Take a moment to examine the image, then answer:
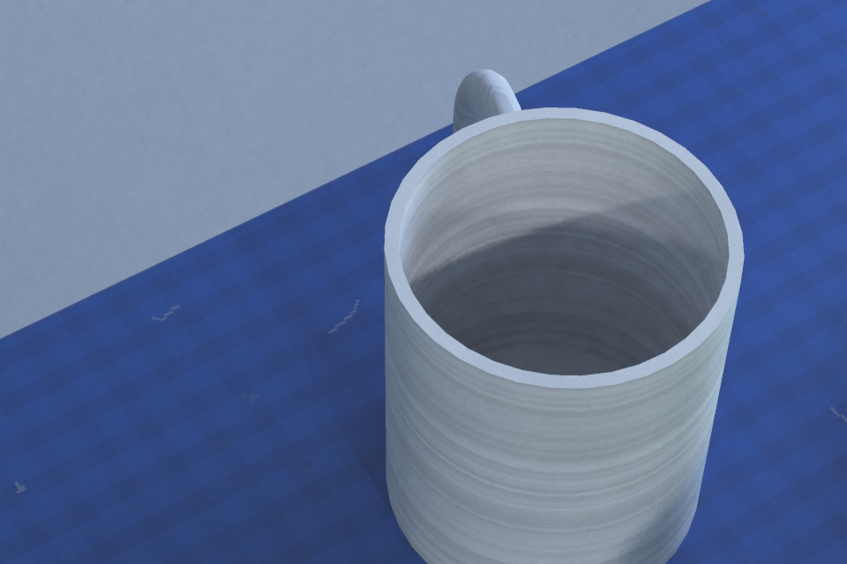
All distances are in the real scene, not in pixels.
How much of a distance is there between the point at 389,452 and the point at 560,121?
8.5 centimetres

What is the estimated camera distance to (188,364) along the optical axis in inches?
21.35

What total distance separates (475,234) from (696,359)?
7.5cm

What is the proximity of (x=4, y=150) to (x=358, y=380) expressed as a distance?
1.11 meters

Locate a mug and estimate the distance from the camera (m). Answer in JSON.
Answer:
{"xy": [553, 294], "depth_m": 0.525}

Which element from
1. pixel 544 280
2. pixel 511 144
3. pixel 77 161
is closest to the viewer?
pixel 511 144

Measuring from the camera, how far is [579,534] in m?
0.48

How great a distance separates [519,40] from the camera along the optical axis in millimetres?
1677

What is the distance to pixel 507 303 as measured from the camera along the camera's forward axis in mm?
526

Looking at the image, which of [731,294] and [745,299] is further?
[745,299]

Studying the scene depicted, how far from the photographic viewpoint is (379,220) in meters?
0.57

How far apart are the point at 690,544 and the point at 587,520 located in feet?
0.16

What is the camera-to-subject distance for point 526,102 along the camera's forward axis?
23.42 inches

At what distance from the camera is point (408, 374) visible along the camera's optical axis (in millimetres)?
462

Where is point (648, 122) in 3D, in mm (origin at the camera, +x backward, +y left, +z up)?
(-591, -59, 42)

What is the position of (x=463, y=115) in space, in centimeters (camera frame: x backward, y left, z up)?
(-51.8, -0.9, 3.8)

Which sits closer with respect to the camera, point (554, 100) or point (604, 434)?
point (604, 434)

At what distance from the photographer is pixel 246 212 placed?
5.165 ft
